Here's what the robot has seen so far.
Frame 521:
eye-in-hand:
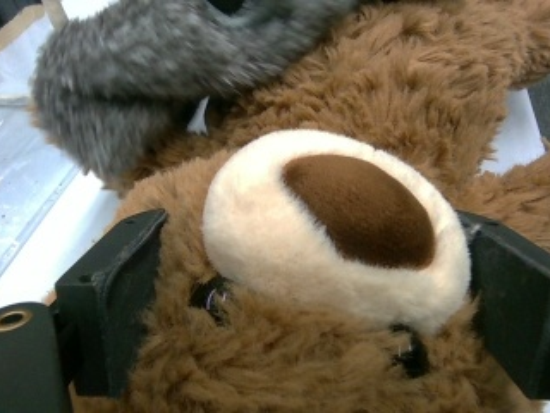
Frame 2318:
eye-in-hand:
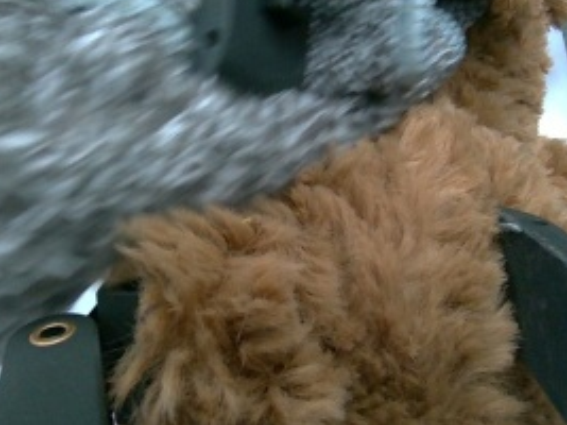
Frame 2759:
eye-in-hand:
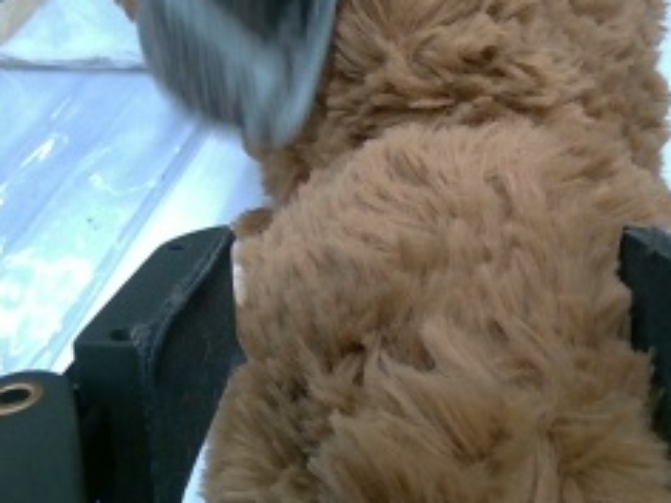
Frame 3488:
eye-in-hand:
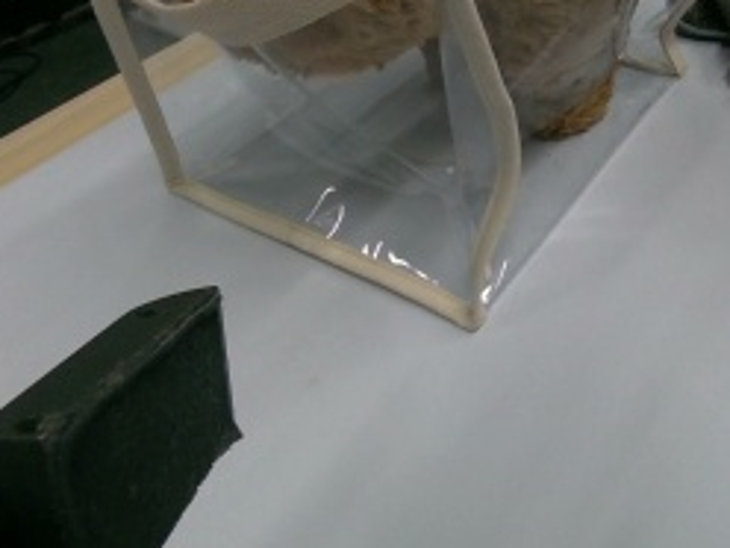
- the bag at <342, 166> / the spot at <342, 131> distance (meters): 0.036
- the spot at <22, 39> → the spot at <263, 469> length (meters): 2.339
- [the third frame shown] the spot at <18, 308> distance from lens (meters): 0.284
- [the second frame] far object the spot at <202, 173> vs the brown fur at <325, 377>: spot at <202, 173>
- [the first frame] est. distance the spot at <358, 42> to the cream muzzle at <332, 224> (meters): 0.106
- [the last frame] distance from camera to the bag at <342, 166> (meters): 0.375
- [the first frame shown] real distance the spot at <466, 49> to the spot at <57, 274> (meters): 0.234
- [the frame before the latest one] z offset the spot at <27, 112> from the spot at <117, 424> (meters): 0.305
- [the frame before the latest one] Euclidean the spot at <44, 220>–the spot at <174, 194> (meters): 0.069
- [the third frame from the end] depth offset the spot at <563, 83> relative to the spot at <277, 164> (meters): 0.149
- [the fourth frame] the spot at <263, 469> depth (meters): 0.254
